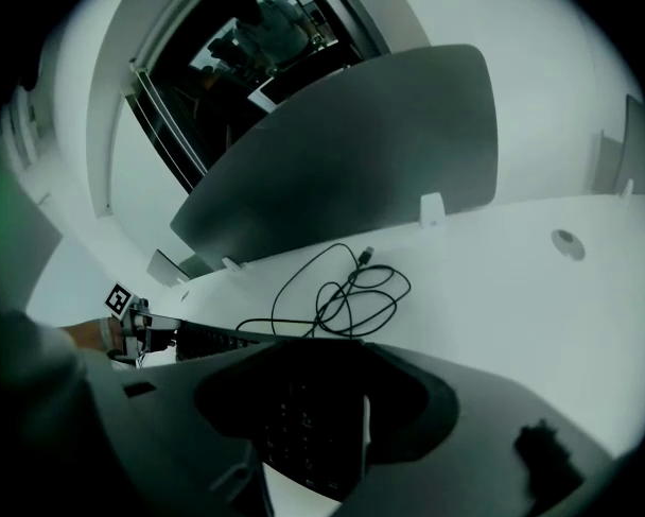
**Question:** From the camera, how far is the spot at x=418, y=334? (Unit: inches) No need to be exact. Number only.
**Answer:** 6

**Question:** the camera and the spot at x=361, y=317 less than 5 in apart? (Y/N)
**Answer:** N

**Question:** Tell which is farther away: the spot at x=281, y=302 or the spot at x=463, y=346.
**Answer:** spot at x=281, y=302

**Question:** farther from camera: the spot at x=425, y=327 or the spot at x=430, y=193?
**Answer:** spot at x=430, y=193

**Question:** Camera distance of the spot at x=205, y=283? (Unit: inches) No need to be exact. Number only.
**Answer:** 23

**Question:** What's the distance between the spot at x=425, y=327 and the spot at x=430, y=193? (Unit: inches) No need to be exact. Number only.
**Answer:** 8

